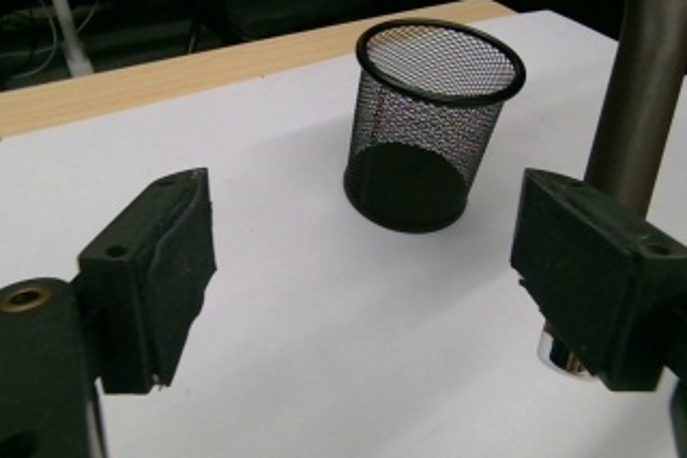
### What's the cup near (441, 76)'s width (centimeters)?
Somewhere near 7 cm.

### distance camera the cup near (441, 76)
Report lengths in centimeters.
It's 30 cm away.

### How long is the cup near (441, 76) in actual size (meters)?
It's 0.13 m long.

